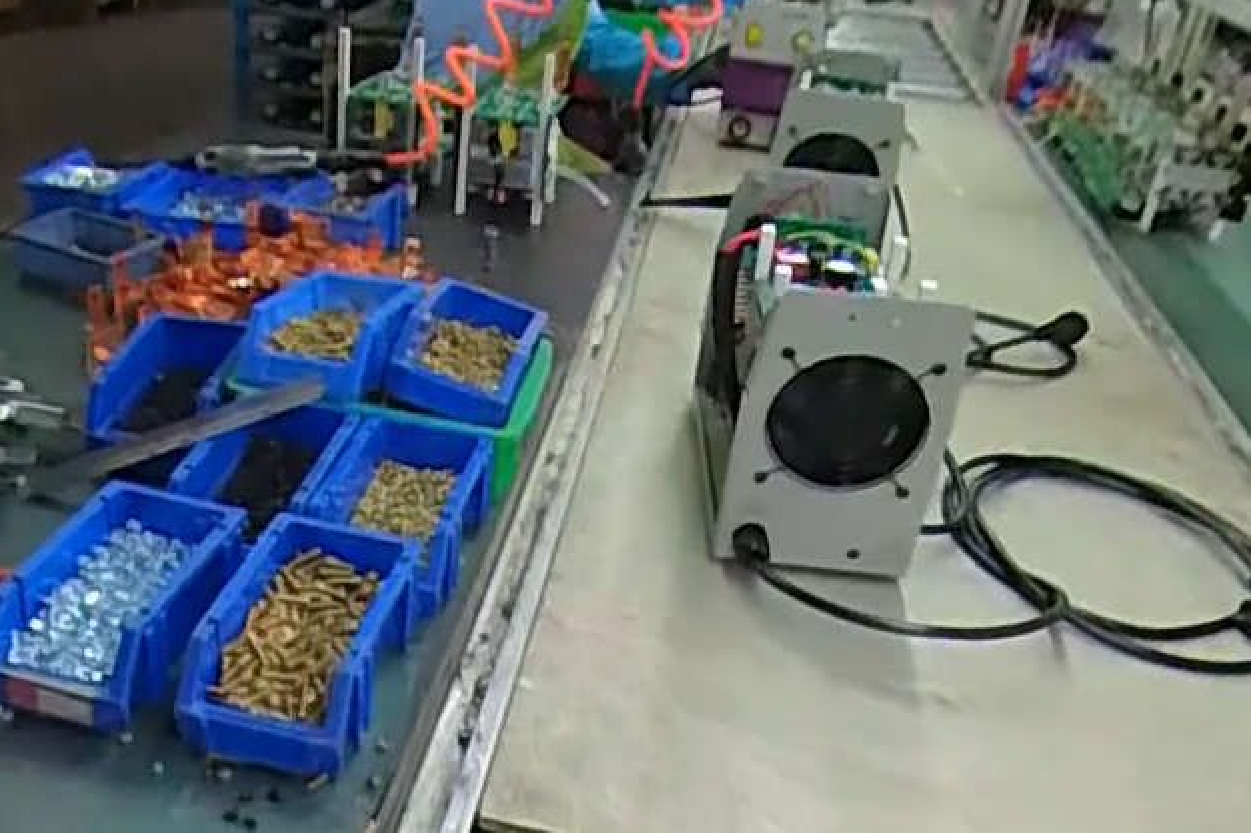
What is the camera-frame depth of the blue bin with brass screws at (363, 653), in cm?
72.4
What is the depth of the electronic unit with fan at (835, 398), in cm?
96.3
